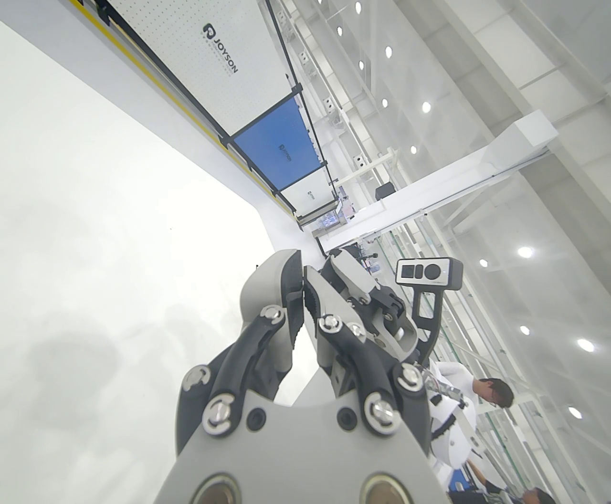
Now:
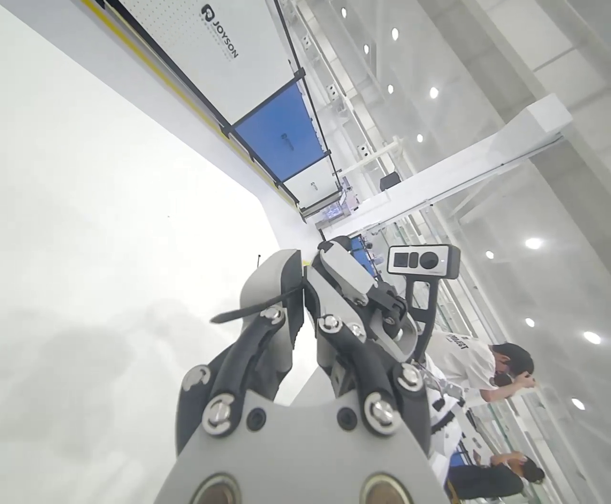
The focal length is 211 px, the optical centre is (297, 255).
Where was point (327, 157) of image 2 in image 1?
[324, 167]
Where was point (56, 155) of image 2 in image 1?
[66, 171]
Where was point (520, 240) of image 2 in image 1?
[513, 249]
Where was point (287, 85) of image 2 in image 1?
[284, 99]
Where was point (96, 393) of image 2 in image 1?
[97, 397]
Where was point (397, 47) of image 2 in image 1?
[390, 64]
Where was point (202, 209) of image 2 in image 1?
[200, 219]
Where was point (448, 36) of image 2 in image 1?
[439, 55]
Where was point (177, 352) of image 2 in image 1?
[175, 358]
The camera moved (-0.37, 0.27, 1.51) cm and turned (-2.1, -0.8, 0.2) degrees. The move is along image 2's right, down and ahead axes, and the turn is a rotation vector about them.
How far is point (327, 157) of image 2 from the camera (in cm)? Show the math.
Match in image 1: (324, 167)
Lens distortion: small
Corrected for the turn = (324, 167) rotated by (2.1, 0.8, -0.2) degrees = (327, 157)
Disparity in x = 327 - 327 = 0 px, too small to triangulate
Estimated depth ~ 266.4 cm
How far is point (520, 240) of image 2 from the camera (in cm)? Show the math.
Match in image 1: (513, 249)
Lens distortion: small
Corrected for the turn = (513, 249) rotated by (2.1, 0.8, -0.2) degrees = (519, 240)
Disparity in x = 519 - 520 = -1 px, too small to triangulate
Estimated depth ~ 316.5 cm
